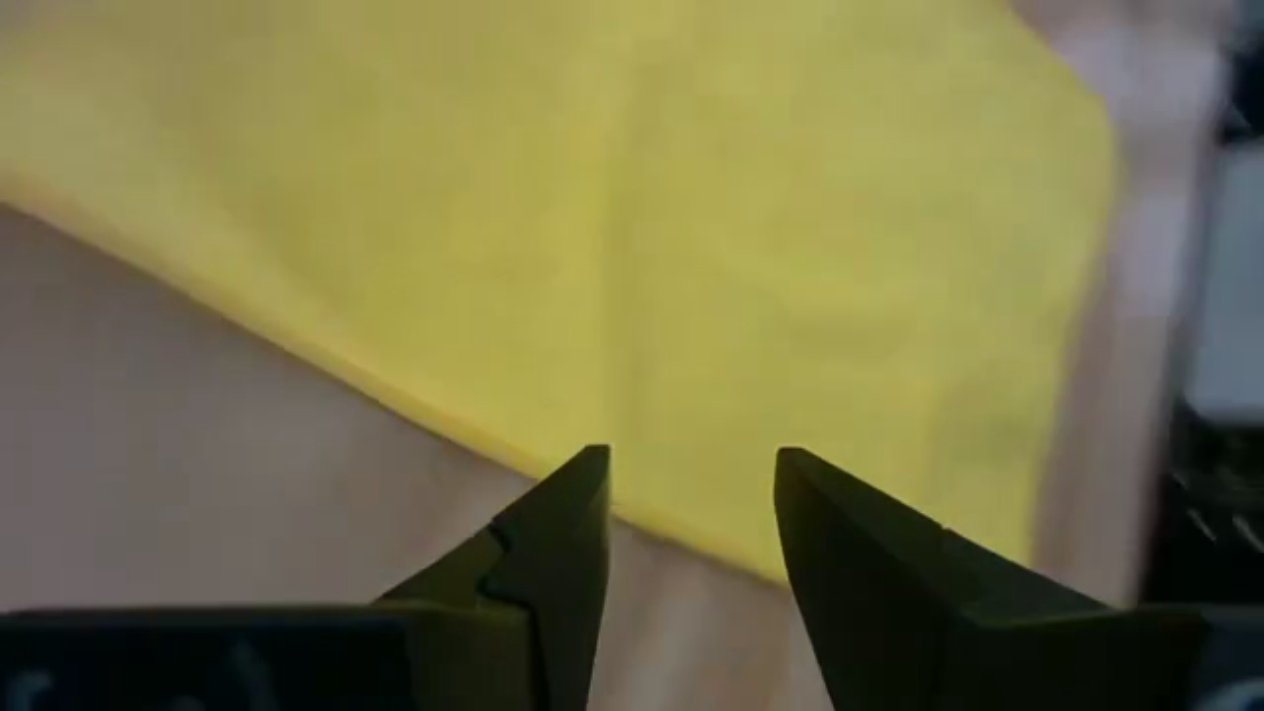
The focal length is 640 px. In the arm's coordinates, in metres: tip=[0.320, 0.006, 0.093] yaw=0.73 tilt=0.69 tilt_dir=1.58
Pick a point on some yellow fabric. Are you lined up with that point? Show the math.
Yellow fabric: at (692, 230)
Where the gripper would land if it went straight down: (526, 468)
Gap right in the picture ≈ 0.054 m
Gap up in the picture ≈ 0.080 m
Picture right, in the arm's axes = (cos(yaw), sin(yaw)) = (cos(0.73), sin(0.73)) = (0.745, 0.667)
Picture up, in the arm's axes = (-sin(yaw), cos(yaw)) = (-0.667, 0.745)
Move = gap right × picture right + gap up × picture up = 0.054 × (0.745, 0.667) + 0.080 × (-0.667, 0.745) = (-0.013, 0.096) m
Goal = tip + move = (0.320, 0.006) + (-0.013, 0.096) = (0.307, 0.102) m
Distance to move = √((-0.013)² + 0.096²) = 0.097 m
Lined up (within 0.02 m)? 0.097 ≥ 0.02, so no
